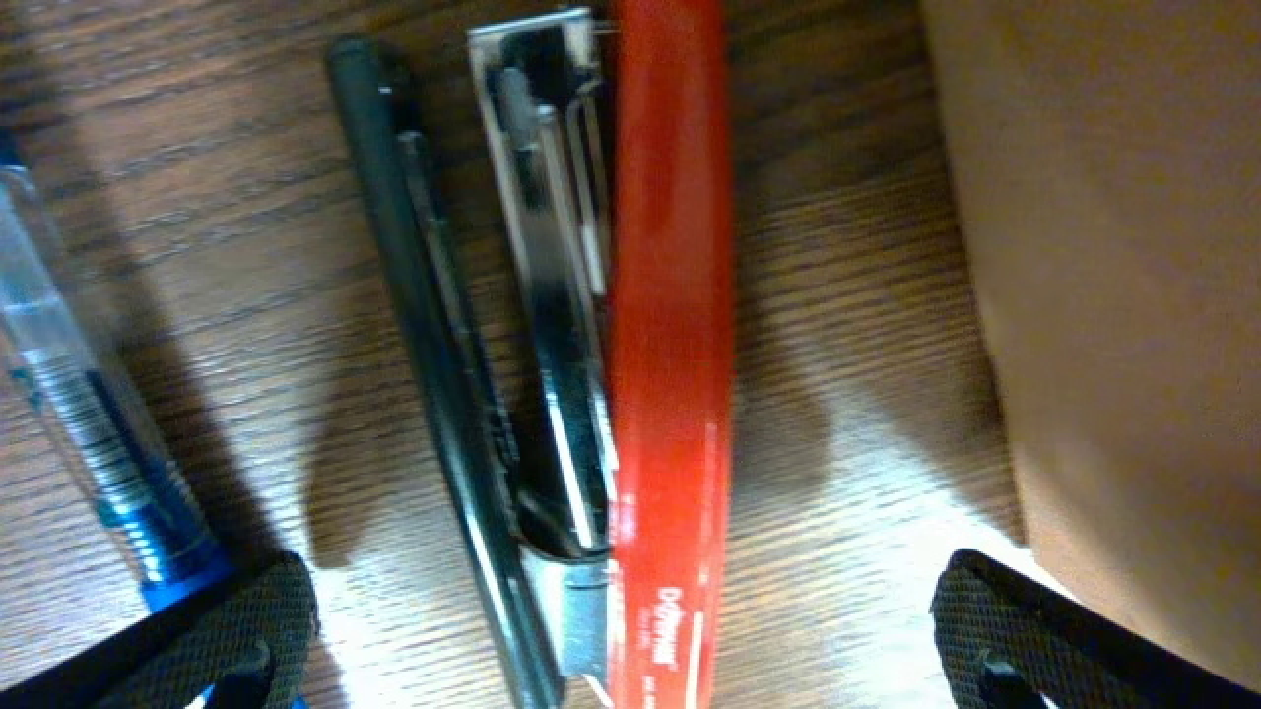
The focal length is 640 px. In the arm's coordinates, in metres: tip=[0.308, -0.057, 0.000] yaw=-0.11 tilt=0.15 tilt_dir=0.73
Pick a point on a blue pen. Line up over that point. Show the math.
Blue pen: at (75, 385)
Going straight down, the gripper lands at: (626, 582)
Offset right in the image ~ -0.073 m
Offset up in the image ~ 0.032 m
Image right, in the arm's axes = (cos(yaw), sin(yaw)) = (cos(-0.11), sin(-0.11)) = (0.994, -0.110)
Image up, in the arm's axes = (-sin(yaw), cos(yaw)) = (0.110, 0.994)
Move = offset right * image right + offset up * image up = -0.073 * (0.994, -0.110) + 0.032 * (0.110, 0.994) = (-0.069, 0.040) m
New position = tip + move = (0.308, -0.057) + (-0.069, 0.040) = (0.239, -0.017) m
Distance to move = sqrt((-0.069)**2 + 0.040**2) = 0.080 m
Lined up to begin with (within 0.02 m)? 0.080 >= 0.02, so no
